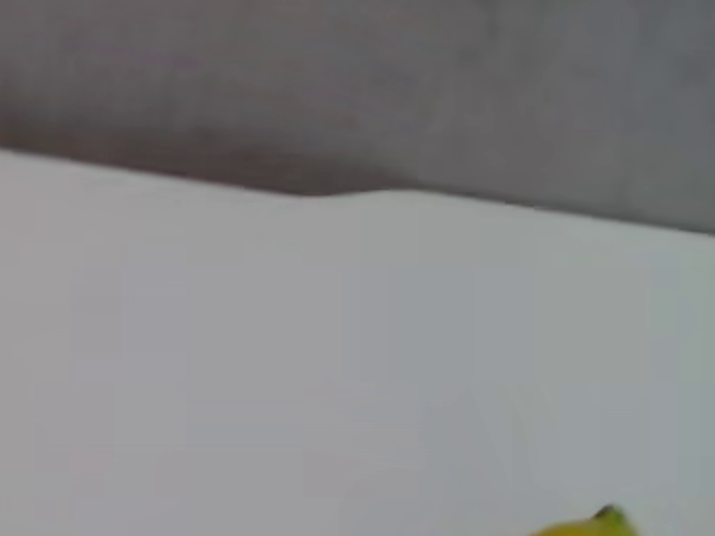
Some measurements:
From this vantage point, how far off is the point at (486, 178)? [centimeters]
The camera is 47.2 cm from the point at (486, 178).
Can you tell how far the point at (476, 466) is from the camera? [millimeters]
Maybe 390 mm.
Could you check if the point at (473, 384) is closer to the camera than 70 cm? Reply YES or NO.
YES
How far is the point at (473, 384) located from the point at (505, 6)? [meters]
approx 0.151 m
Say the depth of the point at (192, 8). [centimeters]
45.8 cm from the camera.
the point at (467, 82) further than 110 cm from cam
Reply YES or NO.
NO
